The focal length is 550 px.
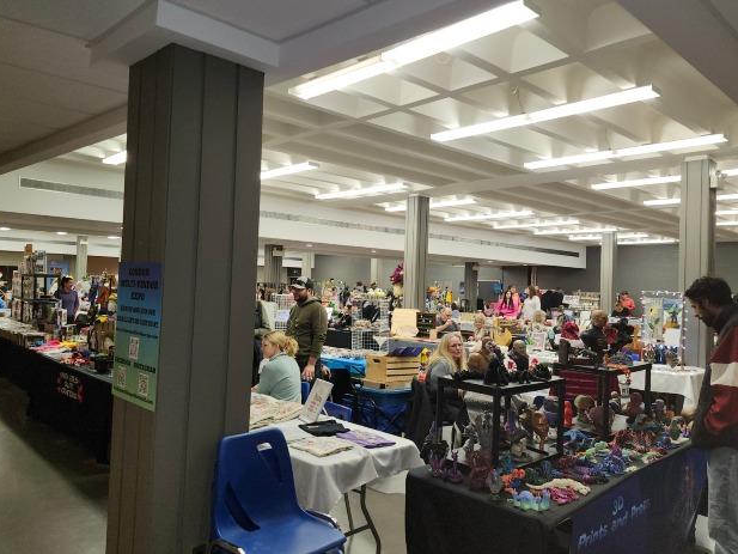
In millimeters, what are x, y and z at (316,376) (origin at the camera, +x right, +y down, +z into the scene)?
(-545, 1027, 5708)

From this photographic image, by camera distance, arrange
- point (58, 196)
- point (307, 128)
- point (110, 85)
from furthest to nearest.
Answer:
point (58, 196)
point (307, 128)
point (110, 85)

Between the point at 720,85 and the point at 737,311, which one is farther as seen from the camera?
the point at 720,85

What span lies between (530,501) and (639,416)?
1432 millimetres

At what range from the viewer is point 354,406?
5558 mm

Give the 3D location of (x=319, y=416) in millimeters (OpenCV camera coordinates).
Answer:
(-313, 891, 3516)

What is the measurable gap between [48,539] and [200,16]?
3.24m

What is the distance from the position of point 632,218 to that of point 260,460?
13169 millimetres

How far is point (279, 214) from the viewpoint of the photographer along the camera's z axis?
467 inches

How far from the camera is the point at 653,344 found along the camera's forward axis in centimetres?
676

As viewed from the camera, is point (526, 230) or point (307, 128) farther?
point (526, 230)

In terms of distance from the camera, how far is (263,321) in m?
8.07

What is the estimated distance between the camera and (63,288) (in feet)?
29.8

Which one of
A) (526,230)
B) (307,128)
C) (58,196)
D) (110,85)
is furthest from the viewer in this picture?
(526,230)

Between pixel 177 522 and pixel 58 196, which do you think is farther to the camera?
pixel 58 196

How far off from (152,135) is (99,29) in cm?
67

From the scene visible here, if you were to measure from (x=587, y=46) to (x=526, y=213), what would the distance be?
369 inches

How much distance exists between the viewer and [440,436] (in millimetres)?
2701

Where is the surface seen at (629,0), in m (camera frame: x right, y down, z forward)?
(1.42, -1.50, 3.01)

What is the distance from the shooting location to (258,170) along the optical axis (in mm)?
2876

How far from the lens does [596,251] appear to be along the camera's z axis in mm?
22568

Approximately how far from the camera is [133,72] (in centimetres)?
284

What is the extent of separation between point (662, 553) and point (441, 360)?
2019 millimetres
